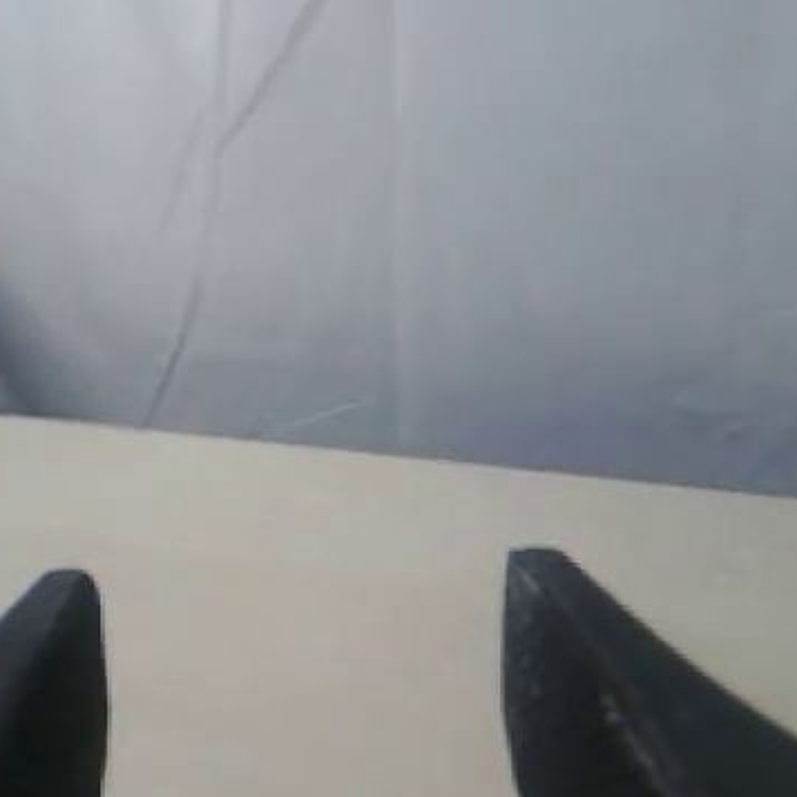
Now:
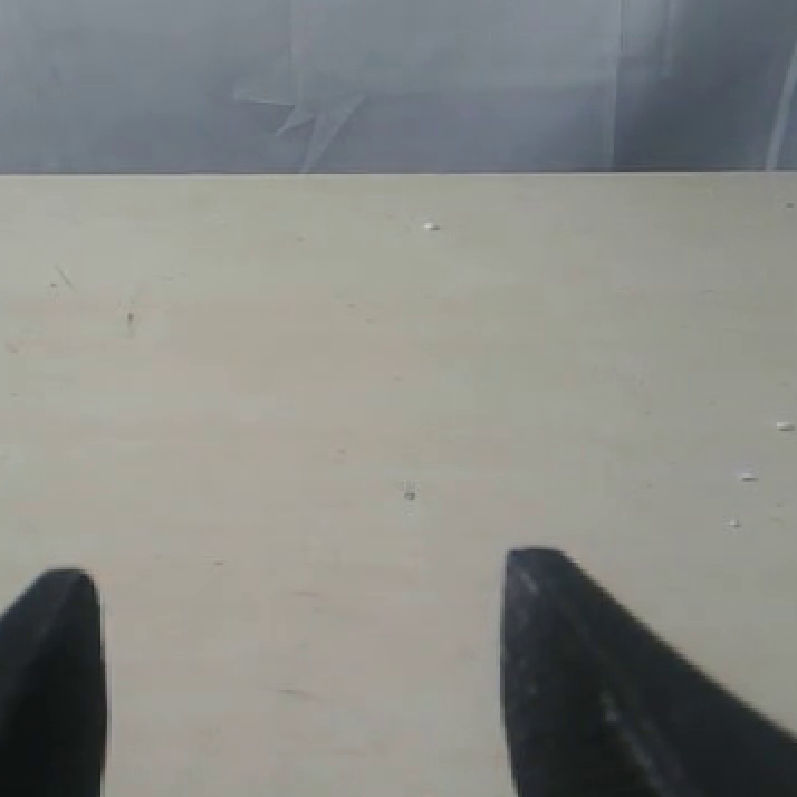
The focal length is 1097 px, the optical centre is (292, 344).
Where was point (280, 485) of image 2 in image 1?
out of view
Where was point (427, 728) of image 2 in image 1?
out of view
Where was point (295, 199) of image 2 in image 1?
[733, 521]
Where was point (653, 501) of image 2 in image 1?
out of view
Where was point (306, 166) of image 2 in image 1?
[738, 475]
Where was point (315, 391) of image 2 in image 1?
hidden
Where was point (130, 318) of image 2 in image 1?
hidden
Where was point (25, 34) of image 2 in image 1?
[473, 330]
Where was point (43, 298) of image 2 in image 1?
[482, 595]
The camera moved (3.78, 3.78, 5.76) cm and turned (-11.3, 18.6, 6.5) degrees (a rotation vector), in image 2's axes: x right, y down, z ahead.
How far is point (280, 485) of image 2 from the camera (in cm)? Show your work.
Match in image 1: out of view, so can't triangulate
Depth ≈ 42.6 cm
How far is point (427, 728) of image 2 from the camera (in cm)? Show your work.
Match in image 1: out of view, so can't triangulate
Depth ≈ 32.8 cm
